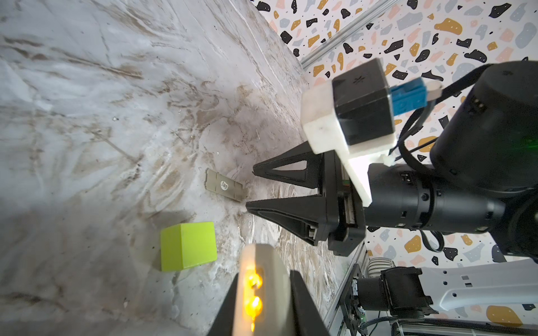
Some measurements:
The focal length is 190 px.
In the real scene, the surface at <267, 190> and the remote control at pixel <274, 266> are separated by 225 mm, point to point.
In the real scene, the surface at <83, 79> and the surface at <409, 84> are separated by 216 mm, point to point.
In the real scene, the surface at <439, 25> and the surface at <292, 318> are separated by 930 mm, point to point.
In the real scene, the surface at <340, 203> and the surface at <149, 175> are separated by 163 mm, point to point.
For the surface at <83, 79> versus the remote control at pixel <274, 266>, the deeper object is the surface at <83, 79>.
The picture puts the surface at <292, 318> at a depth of 64 mm.
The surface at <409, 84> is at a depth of 97 mm.
